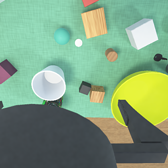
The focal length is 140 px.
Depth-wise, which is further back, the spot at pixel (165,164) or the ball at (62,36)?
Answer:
The spot at pixel (165,164) sits farther back.
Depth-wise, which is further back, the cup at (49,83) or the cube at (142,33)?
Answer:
The cup sits farther back.
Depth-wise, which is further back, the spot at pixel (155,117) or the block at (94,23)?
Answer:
The spot at pixel (155,117) sits farther back.
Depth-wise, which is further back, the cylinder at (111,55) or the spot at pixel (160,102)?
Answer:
The spot at pixel (160,102) sits farther back.
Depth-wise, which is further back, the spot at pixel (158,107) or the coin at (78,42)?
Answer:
The spot at pixel (158,107) sits farther back.
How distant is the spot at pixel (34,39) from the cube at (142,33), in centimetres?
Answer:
Roughly 28.8 centimetres in a straight line.
